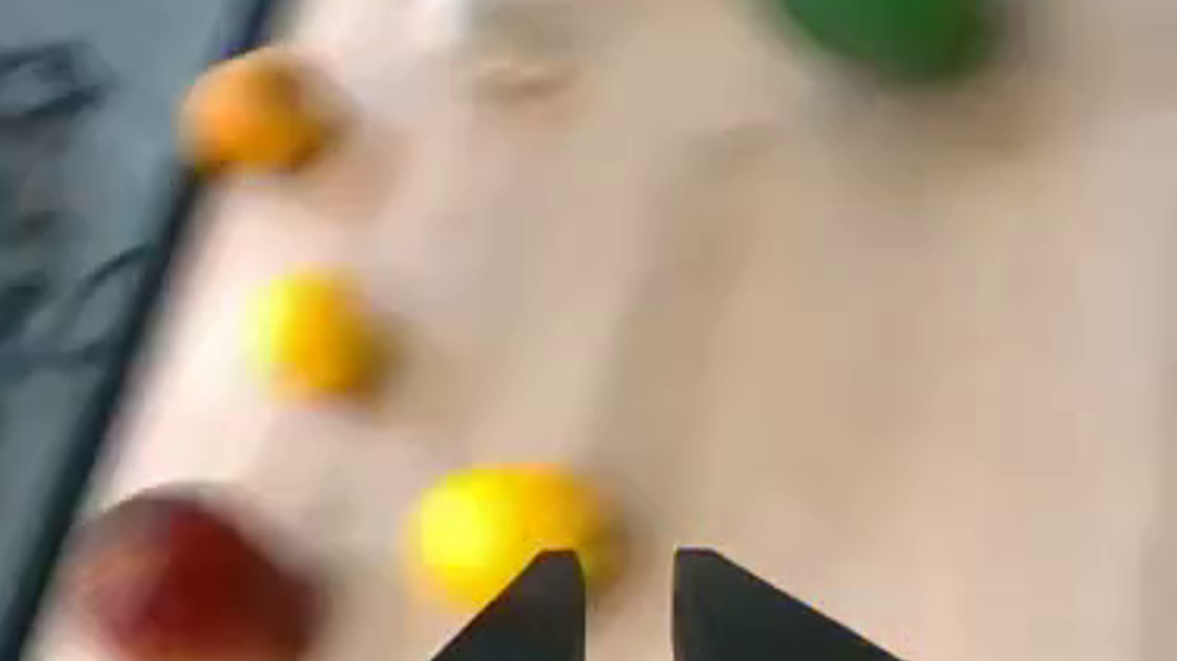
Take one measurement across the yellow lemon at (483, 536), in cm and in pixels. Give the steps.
Actual span ≈ 6.7 cm
Edges: (414, 551), (609, 511)
Span in pixels = √((609 − 414)² + (551 − 511)²) = 199 px
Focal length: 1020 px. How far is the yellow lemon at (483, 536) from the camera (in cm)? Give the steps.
Depth = focal length × actual span ÷ span in pixels = 1020 × 6.7 ÷ 199 = 34.3 cm
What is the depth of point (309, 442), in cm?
46.8
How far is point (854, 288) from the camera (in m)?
0.34
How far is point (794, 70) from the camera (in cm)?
38.6
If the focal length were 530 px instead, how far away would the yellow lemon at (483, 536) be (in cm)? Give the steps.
Depth = focal length × actual span ÷ span in pixels = 530 × 6.7 ÷ 199 = 17.8 cm
